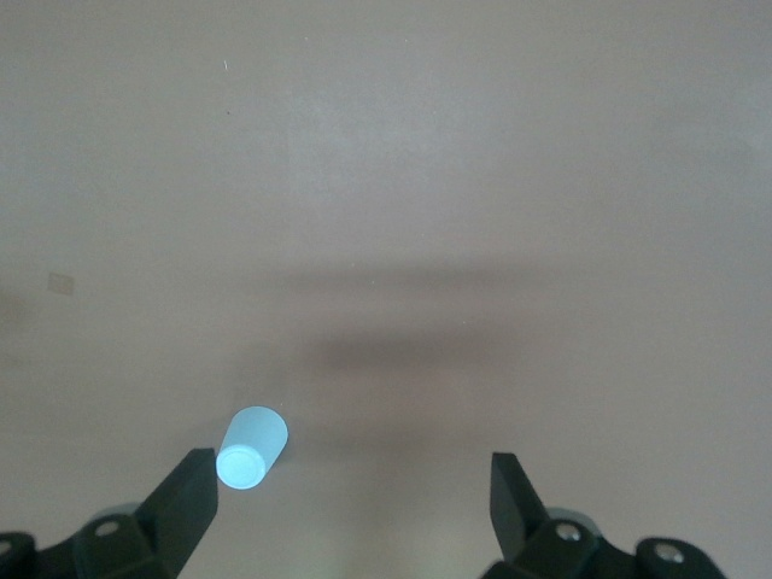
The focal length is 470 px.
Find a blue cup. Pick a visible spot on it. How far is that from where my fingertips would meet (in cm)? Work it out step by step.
Where the fingertips would meet: at (358, 461), depth ≈ 16.4 cm
Blue cup: at (252, 448), depth ≈ 51.6 cm
Ahead = object depth - fingertip depth = 51.6 - 16.4 = 35.2 cm
Right of the fingertips ≈ -14.1 cm
Down from the fingertips ≈ 11.4 cm
Distance = √(ahead² + right² + down²) = √(35.2² + (-14.1)² + 11.4²) = 39.6 cm
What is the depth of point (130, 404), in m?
0.59
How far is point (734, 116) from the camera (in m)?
0.54
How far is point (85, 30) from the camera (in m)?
0.50
